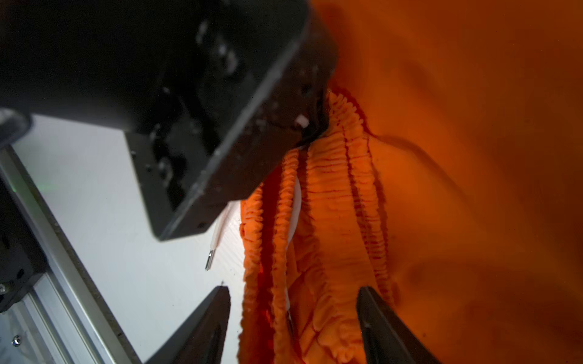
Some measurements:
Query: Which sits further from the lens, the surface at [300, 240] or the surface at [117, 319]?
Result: the surface at [117, 319]
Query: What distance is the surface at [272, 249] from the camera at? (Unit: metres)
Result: around 0.125m
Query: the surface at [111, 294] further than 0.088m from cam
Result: yes
